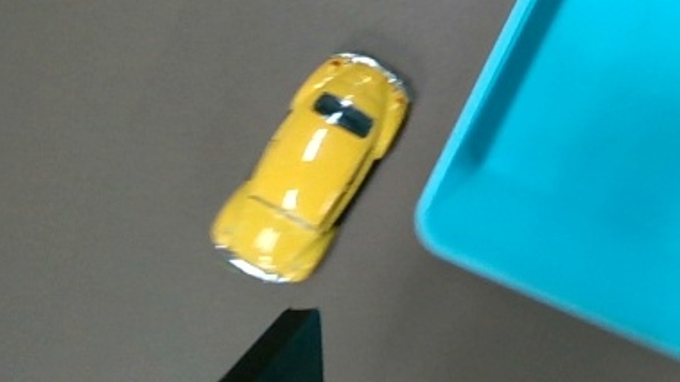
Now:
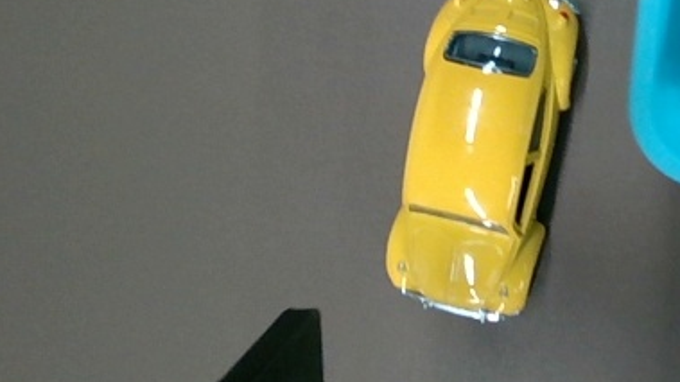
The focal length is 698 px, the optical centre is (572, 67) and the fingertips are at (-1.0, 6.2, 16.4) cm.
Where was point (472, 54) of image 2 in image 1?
[328, 109]
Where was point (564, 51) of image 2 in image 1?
[392, 124]
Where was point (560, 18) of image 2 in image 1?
[397, 103]
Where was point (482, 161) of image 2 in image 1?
[312, 180]
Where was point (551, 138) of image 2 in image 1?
[363, 176]
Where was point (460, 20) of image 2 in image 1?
[326, 84]
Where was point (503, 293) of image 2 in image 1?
[294, 267]
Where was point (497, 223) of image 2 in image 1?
[307, 221]
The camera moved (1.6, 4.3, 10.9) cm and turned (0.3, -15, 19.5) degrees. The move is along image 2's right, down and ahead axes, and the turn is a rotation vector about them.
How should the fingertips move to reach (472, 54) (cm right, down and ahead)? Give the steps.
In image 1: (328, 109)
Lens distortion: small
Without the rotation = (328, 109) rotated by (-0.3, 15, -19.5) degrees = (543, 156)
Parallax in y = 156 − 54 = 102 px
Pixels from centre = 156 − 67 = 89 px
Depth = (focal length × move down − pixels from centre × move ahead) / parallax = (698 × 4.3 − 89 × 10.9) / 102 = (3001.4 − 970.1) / 102 = 2031.3 / 102 = 19.9 cm
Right of the camera = (x − centre x) × depth / focal length = (472 − 572) × 19.9 / 698 = -2.9 cm
Down from the camera = (y − centre y) × depth / focal length = (54 − 67) × 19.9 / 698 = -0.4 cm
From the fingertips = (right, down, depth) − fingertips = (-2.9, -0.4, 19.9) − (-1.0, 6.2, 16.4) = (-1.9, -6.6, 3.5) cm
Between the fingers? no
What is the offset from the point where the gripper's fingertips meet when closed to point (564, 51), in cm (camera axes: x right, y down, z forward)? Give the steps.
In image 1: (392, 124)
Lens distortion: small
Without the rotation = (392, 124) rotated by (-0.3, 15, -19.5) degrees = (604, 151)
Parallax in y = 151 − 51 = 100 px
Pixels from centre = 151 − 67 = 84 px
Depth = (focal length × move down − pixels from centre × move ahead) / parallax = (698 × 4.3 − 84 × 10.9) / 100 = (3001.4 − 915.6) / 100 = 2085.8 / 100 = 20.9 cm
Right of the camera = (x − centre x) × depth / focal length = (564 − 572) × 20.9 / 698 = -0.2 cm
Down from the camera = (y − centre y) × depth / focal length = (51 − 67) × 20.9 / 698 = -0.5 cm
From the fingertips = (right, down, depth) − fingertips = (-0.2, -0.5, 20.9) − (-1.0, 6.2, 16.4) = (0.8, -6.7, 4.5) cm
Between the fingers? no
